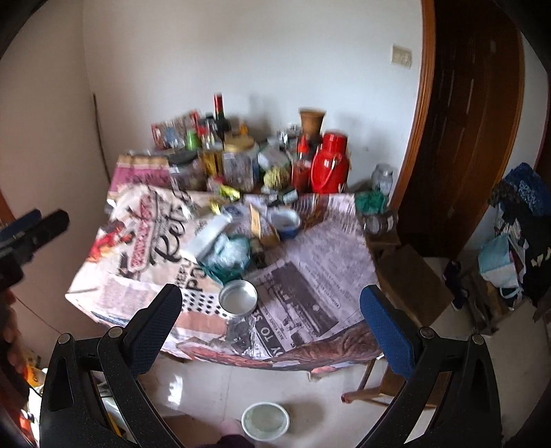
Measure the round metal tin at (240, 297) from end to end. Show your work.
Actual size ≈ 7.4 cm
Opposite edges: (221, 288), (256, 306)
Size in the image = √((256 - 221)² + (306 - 288)²) = 39 px
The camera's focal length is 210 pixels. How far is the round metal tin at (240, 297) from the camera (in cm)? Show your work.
Depth = focal length × actual size / size in the image = 210 × 7.4 / 39 = 39.8 cm
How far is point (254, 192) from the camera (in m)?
0.655
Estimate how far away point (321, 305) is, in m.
0.365
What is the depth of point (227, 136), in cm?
66.3
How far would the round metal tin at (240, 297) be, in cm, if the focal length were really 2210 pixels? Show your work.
Depth = focal length × actual size / size in the image = 2210 × 7.4 / 39 = 419.3 cm
